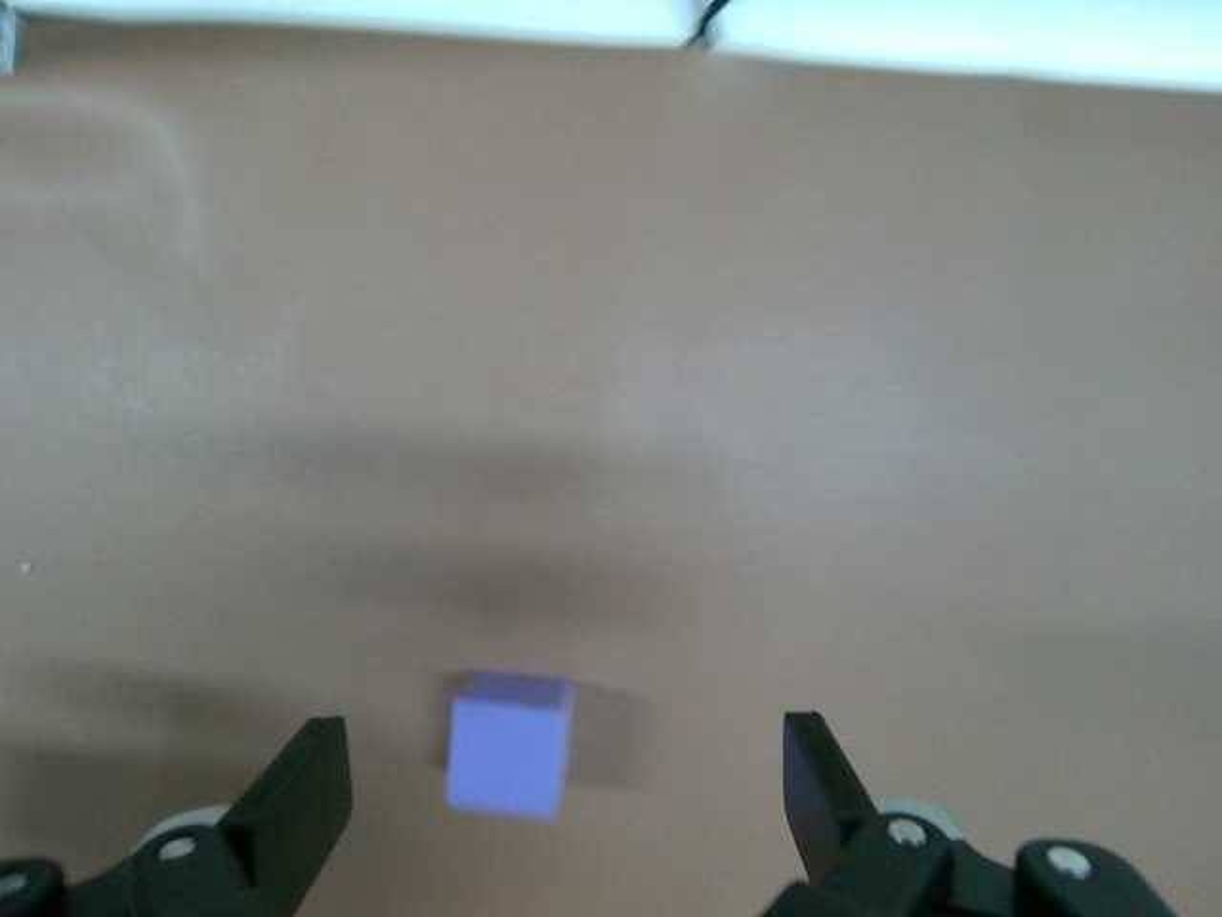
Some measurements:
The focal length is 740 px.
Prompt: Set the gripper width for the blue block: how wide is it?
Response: 6.5 cm

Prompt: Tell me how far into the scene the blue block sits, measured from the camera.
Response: 41.1 cm

